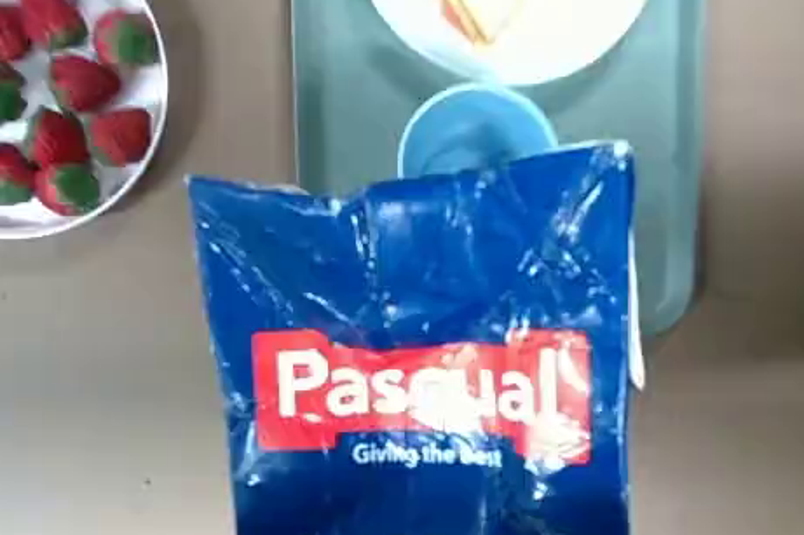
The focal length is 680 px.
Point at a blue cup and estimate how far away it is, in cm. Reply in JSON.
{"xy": [475, 124], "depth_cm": 36.3}
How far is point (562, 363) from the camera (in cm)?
9.6
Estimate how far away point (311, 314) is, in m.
0.10
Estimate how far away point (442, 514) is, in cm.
10.0
